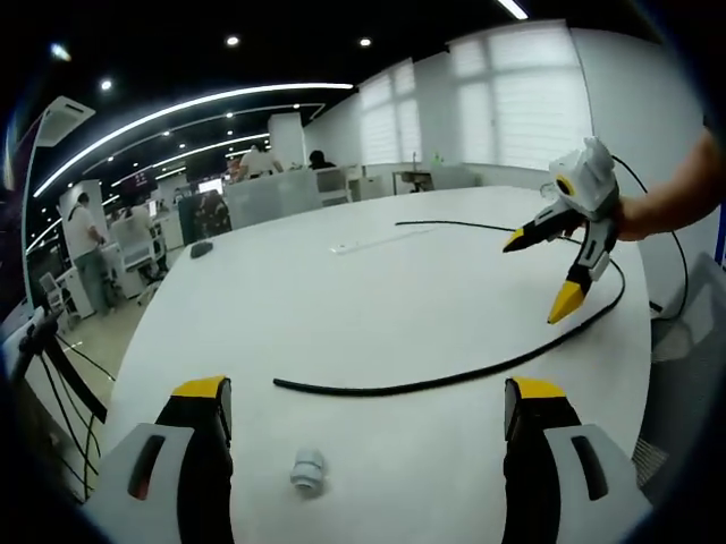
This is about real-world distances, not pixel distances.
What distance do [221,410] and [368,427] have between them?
130 mm

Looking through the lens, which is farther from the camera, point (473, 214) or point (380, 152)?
point (380, 152)

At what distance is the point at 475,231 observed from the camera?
60.5cm

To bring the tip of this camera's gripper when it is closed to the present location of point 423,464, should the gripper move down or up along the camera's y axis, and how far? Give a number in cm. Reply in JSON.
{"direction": "down", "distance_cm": 7.9}

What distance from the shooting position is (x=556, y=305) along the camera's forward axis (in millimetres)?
191

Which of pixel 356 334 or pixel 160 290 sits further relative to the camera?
pixel 160 290

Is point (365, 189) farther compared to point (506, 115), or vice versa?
point (365, 189)

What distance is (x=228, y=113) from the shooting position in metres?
3.939

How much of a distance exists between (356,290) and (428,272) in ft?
0.424

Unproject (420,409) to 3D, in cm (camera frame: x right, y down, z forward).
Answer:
(4.5, 11.4, 17.6)

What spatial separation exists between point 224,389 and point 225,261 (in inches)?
23.22

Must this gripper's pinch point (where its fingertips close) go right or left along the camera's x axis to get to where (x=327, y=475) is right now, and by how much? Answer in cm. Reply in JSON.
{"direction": "left", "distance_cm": 3.2}

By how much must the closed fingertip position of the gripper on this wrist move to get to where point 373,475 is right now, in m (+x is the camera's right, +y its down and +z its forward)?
(0.002, 0.084, 0.011)

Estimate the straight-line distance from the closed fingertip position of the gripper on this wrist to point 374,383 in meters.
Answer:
0.103

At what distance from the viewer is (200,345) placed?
0.265 metres

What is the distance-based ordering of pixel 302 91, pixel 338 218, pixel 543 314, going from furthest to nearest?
1. pixel 302 91
2. pixel 338 218
3. pixel 543 314

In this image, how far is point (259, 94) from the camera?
3622mm

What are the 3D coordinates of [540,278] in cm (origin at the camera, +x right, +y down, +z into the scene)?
(30.8, 0.7, 34.5)

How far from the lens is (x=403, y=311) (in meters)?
0.312

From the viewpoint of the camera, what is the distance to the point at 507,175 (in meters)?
2.174

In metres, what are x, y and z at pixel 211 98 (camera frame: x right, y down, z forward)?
(-2.848, -3.247, 2.802)

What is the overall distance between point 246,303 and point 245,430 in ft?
0.794

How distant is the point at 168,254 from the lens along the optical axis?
3.790 m

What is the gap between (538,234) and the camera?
273mm

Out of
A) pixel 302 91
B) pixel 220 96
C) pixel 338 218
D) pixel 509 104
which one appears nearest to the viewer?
pixel 338 218

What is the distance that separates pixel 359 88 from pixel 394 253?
196.07 inches

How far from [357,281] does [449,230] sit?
14.15 inches
